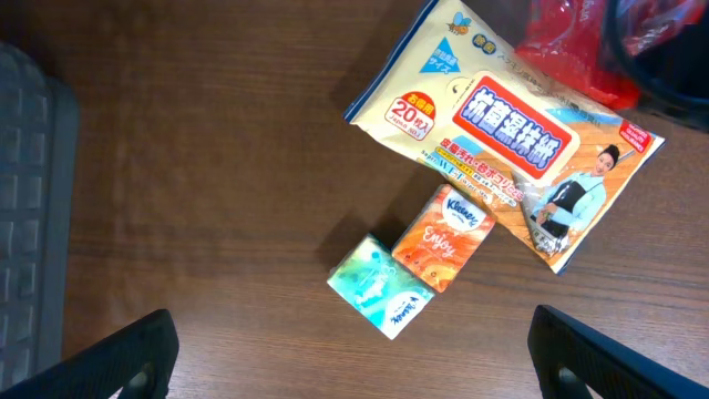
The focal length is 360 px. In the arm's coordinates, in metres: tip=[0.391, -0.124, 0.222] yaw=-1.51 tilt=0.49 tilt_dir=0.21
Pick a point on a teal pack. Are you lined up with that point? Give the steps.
Teal pack: pixel (370, 280)
Spot straight below the gripper: (374, 249)
Offset right in the image ≈ -0.003 m
Offset up in the image ≈ -0.026 m
Image right, in the arm's axes = (cos(yaw), sin(yaw)) = (cos(-1.51), sin(-1.51)) = (0.061, -0.998)
Image up, in the arm's axes = (-sin(yaw), cos(yaw)) = (0.998, 0.061)
Move = offset right * image right + offset up * image up = -0.003 * (0.061, -0.998) + (-0.026) * (0.998, 0.061) = (-0.026, 0.001) m
Target = tip + move = (0.391, -0.124) + (-0.026, 0.001) = (0.365, -0.123) m
Length of the move = sqrt((-0.026)^2 + 0.001^2) = 0.026 m
Lined up (within 0.02 m)? 0.026 >= 0.02, so no
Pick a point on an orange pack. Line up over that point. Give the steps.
Orange pack: pixel (447, 233)
Spot straight below the gripper: (374, 249)
Offset right in the image ≈ 0.059 m
Offset up in the image ≈ 0.013 m
Image right, in the arm's axes = (cos(yaw), sin(yaw)) = (cos(-1.51), sin(-1.51)) = (0.061, -0.998)
Image up, in the arm's axes = (-sin(yaw), cos(yaw)) = (0.998, 0.061)
Move = offset right * image right + offset up * image up = 0.059 * (0.061, -0.998) + 0.013 * (0.998, 0.061) = (0.017, -0.058) m
Target = tip + move = (0.391, -0.124) + (0.017, -0.058) = (0.408, -0.182) m
Length of the move = sqrt(0.017^2 + (-0.058)^2) = 0.060 m
Lined up before moving (within 0.02 m)? 0.060 >= 0.02, so no
